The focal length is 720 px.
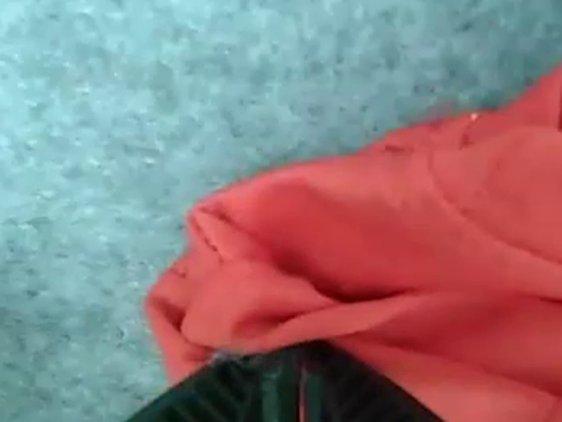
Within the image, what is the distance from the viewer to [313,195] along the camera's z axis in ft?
0.386

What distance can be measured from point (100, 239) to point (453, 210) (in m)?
0.064

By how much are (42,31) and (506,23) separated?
0.235ft

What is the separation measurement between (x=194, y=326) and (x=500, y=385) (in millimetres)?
54

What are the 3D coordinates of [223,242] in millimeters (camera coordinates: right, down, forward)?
(-10, 5, 123)

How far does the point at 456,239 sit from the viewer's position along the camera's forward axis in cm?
11.1

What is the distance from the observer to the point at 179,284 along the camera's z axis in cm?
13.2

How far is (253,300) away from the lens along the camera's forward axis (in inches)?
4.81

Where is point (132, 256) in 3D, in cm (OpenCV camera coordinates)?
(-2.7, 0.8, 13.6)

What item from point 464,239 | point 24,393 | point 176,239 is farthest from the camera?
point 24,393

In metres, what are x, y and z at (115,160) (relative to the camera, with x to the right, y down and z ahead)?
(-0.028, -0.009, 0.127)

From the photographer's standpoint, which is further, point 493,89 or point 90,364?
point 90,364

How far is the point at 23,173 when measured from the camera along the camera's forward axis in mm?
130

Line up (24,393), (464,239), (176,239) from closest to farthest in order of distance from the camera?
(464,239)
(176,239)
(24,393)

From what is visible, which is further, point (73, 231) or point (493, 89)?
point (73, 231)

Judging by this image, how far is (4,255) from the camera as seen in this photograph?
139mm

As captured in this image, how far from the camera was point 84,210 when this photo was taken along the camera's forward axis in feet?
0.434

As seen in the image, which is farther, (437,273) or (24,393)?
(24,393)

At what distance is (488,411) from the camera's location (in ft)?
0.401

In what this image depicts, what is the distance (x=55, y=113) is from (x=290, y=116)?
39 mm

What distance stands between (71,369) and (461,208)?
8.7cm

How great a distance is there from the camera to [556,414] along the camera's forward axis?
0.119 m
